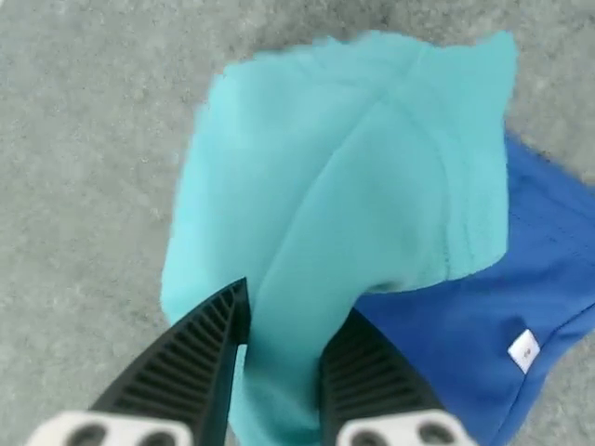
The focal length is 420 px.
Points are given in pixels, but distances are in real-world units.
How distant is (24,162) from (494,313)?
1.021ft

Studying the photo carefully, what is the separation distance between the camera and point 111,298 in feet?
0.88

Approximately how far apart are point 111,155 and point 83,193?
3.2 centimetres

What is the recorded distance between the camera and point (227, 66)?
26.2 centimetres

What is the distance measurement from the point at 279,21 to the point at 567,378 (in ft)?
0.85

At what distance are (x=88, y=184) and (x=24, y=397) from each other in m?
0.15

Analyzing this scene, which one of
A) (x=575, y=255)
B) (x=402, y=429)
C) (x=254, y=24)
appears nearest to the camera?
(x=402, y=429)

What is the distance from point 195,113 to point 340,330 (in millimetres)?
200

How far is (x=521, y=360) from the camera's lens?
0.703 ft

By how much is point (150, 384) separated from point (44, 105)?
0.27 metres

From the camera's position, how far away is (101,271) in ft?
0.89

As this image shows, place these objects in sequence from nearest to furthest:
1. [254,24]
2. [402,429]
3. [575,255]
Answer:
1. [402,429]
2. [575,255]
3. [254,24]

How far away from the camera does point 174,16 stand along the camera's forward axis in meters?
0.27

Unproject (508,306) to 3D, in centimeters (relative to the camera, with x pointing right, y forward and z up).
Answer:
(10.5, 21.7, -4.3)

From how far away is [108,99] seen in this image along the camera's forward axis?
0.910ft

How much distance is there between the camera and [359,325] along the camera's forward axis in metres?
0.11

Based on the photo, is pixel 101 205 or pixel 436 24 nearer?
pixel 436 24

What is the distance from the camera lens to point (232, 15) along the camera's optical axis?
0.26m

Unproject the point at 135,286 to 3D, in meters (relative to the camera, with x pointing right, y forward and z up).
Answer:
(-0.107, 0.265, -0.040)

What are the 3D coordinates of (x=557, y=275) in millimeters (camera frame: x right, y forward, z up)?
(129, 215, -27)

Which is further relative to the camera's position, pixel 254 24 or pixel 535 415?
pixel 254 24

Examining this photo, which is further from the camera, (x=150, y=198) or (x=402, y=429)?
(x=150, y=198)

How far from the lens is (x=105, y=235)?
0.27 metres
